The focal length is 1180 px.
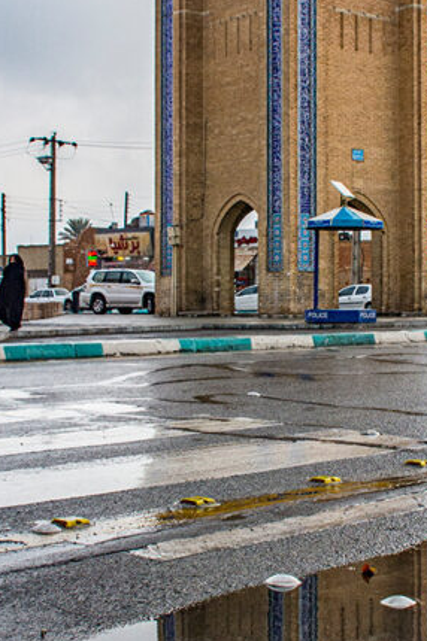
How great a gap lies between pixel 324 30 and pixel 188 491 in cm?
3082

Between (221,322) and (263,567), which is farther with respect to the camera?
(221,322)

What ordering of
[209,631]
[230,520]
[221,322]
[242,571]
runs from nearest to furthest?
[209,631] < [242,571] < [230,520] < [221,322]

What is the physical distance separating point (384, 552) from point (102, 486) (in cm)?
170

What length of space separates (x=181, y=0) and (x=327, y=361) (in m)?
24.4

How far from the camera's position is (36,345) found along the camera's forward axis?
1589 centimetres

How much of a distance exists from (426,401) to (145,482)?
4.31 metres

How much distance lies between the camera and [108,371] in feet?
41.9

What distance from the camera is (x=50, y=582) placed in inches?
155

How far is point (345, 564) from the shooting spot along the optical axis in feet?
13.7

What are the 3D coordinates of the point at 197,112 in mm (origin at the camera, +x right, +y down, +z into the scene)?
(-486, -6546, 37117)

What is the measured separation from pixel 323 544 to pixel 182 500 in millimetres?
977

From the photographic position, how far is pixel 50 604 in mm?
3700

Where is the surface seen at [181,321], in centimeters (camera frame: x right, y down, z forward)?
(-82, 2, 3053)

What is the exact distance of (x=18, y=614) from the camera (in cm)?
359

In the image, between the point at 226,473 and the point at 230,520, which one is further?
the point at 226,473

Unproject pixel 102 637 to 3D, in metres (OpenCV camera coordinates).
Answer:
(-0.32, 0.90, 3.38)

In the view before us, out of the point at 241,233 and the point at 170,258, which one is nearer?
the point at 170,258

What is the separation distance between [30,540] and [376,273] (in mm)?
33164

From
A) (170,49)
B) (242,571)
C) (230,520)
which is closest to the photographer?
(242,571)

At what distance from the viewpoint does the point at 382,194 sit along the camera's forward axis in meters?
36.3

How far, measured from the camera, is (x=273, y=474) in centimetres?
594

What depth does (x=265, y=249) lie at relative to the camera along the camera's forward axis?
34238mm
